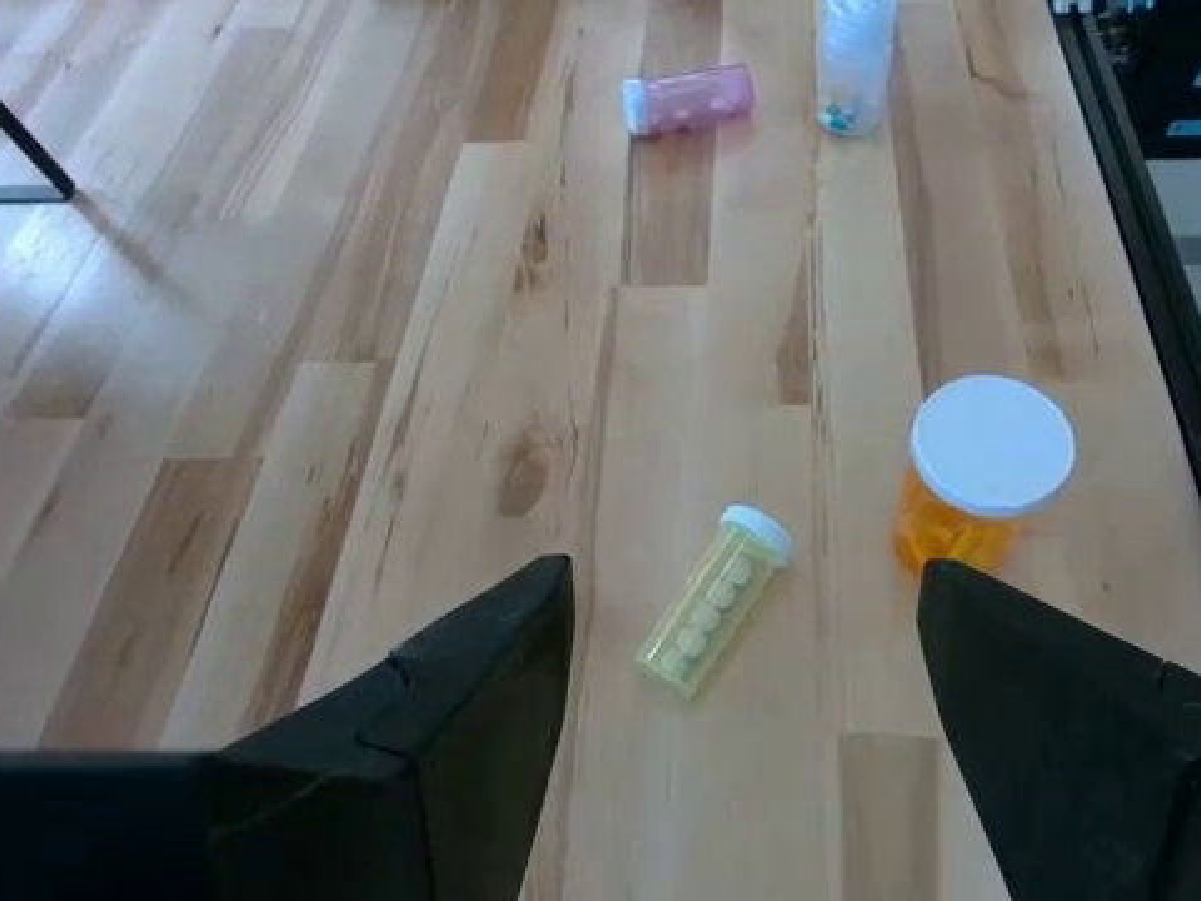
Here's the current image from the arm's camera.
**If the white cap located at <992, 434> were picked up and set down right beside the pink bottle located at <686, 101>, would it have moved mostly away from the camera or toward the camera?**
away from the camera

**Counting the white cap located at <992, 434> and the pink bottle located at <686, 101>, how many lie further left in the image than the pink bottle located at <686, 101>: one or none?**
none

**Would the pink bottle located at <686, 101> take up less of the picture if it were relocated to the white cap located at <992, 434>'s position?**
no

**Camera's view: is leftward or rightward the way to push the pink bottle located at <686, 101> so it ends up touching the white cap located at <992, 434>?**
rightward

